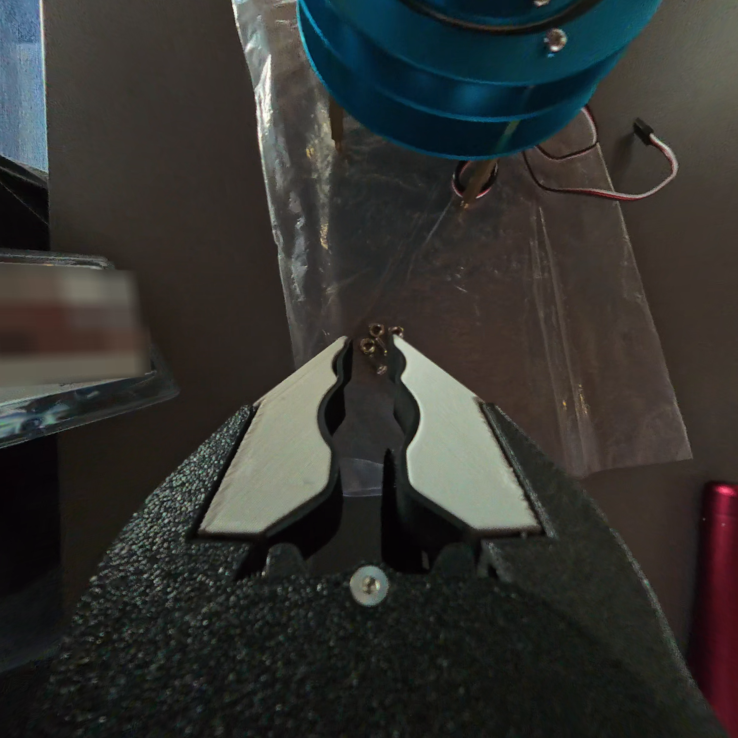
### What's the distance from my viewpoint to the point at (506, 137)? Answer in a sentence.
In this image, the depth of the point at (506, 137) is roughly 117 millimeters.

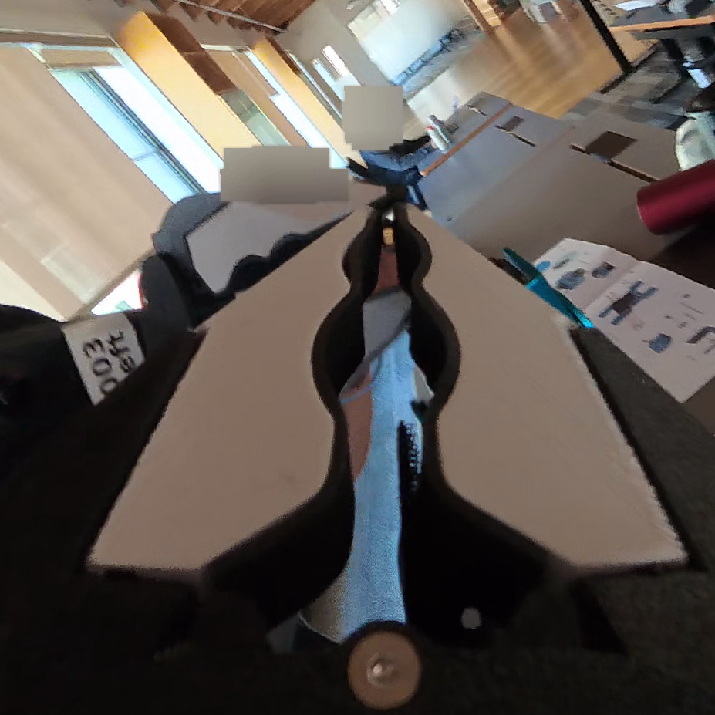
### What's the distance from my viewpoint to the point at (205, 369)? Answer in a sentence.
In this image, the depth of the point at (205, 369) is roughly 90 millimeters.

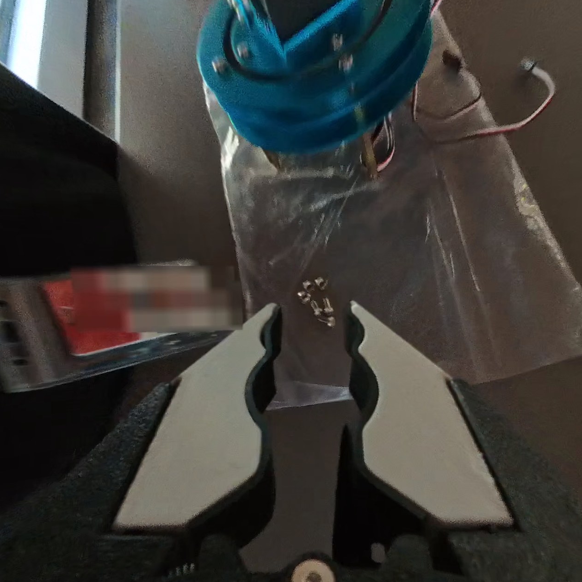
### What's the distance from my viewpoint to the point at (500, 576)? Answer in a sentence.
In this image, the depth of the point at (500, 576) is roughly 48 millimeters.

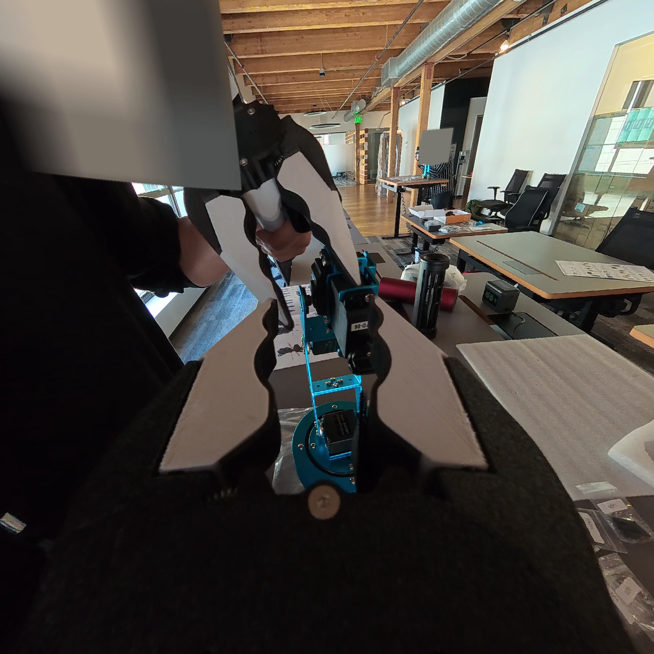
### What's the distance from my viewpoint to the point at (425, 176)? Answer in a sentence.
In this image, the depth of the point at (425, 176) is roughly 4194 millimeters.

